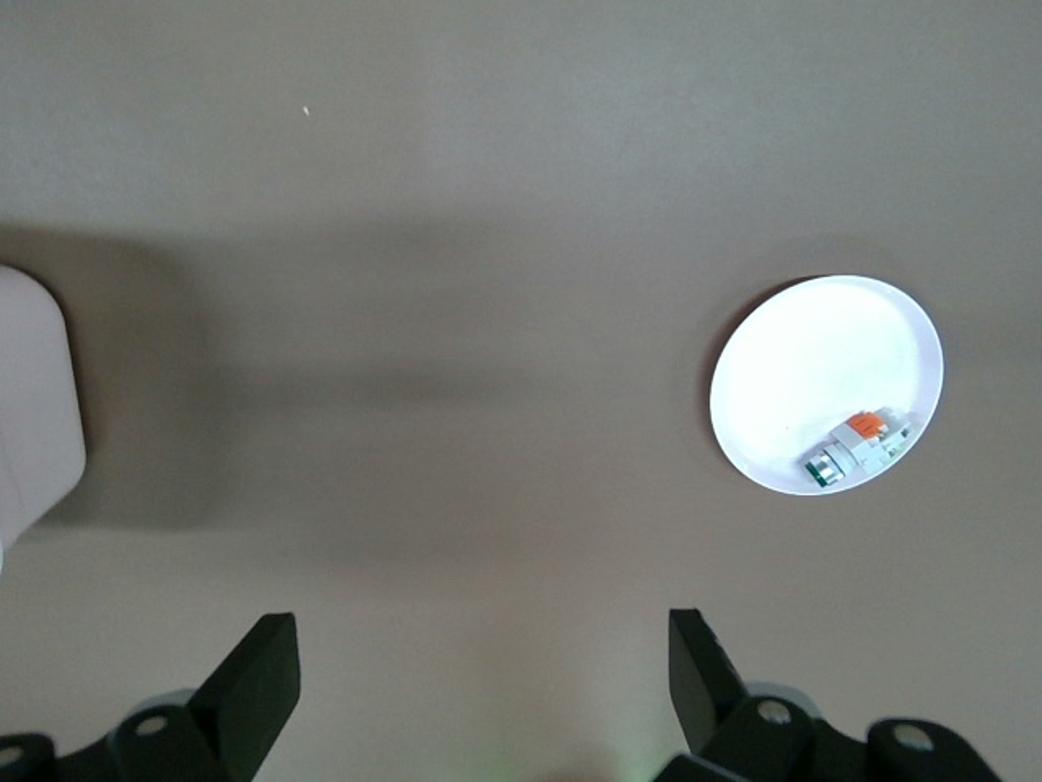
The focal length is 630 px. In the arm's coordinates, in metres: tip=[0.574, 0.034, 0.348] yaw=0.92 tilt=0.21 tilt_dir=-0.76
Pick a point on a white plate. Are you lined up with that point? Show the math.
White plate: at (834, 349)
Spot straight below the gripper: (515, 326)
Gap right in the picture ≈ 0.255 m
Gap up in the picture ≈ -0.021 m
Picture right, in the arm's axes = (cos(yaw), sin(yaw)) = (cos(0.92), sin(0.92)) = (0.606, 0.796)
Picture up, in the arm's axes = (-sin(yaw), cos(yaw)) = (-0.796, 0.606)
Move = gap right × picture right + gap up × picture up = 0.255 × (0.606, 0.796) + (-0.021) × (-0.796, 0.606) = (0.171, 0.190) m
Target = tip + move = (0.574, 0.034) + (0.171, 0.190) = (0.745, 0.224) m
Length of the move = √(0.171² + 0.190²) = 0.256 m
Lined up (within 0.02 m)? 0.256 ≥ 0.02, so no
